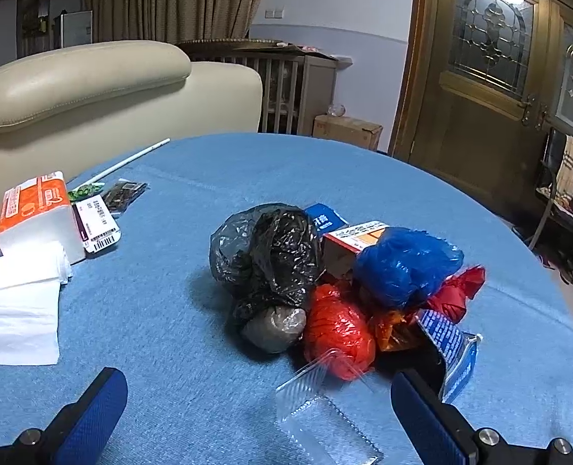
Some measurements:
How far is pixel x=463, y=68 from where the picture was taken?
It's 196.1 centimetres away.
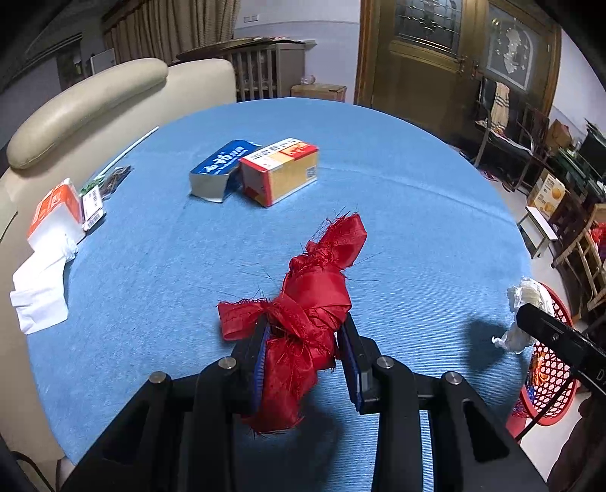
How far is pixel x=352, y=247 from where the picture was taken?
It's 13.0 centimetres away.
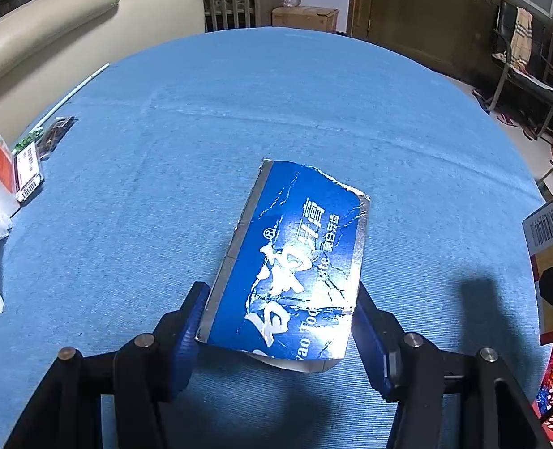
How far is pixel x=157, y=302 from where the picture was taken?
It's 16.2 centimetres away.
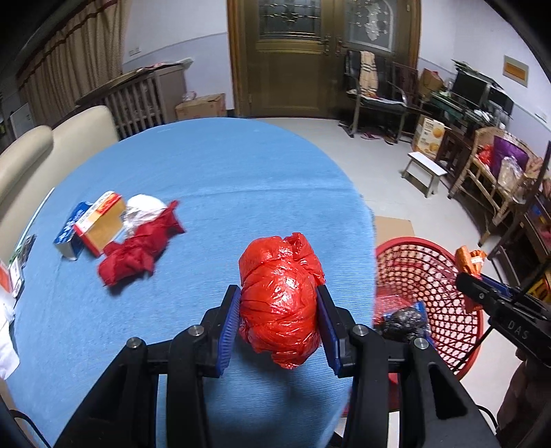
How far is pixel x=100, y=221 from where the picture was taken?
It's 21.1 centimetres away.
